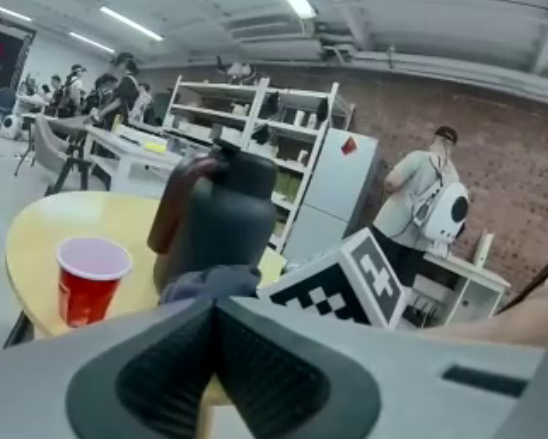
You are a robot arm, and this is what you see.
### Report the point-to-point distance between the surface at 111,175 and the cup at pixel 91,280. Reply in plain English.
It's about 54.9 inches.

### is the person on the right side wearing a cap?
Yes, they have a dark cap on.

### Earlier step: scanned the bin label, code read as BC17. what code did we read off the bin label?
The bin label code was BC17.

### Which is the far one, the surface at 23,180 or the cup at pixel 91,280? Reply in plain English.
The surface at 23,180.

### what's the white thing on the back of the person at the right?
A backpack

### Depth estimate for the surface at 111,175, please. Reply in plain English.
The depth is 51.3 inches.

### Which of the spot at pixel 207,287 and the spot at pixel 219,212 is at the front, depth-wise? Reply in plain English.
Should be the spot at pixel 207,287.

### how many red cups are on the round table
Just one

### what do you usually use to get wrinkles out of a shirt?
An iron

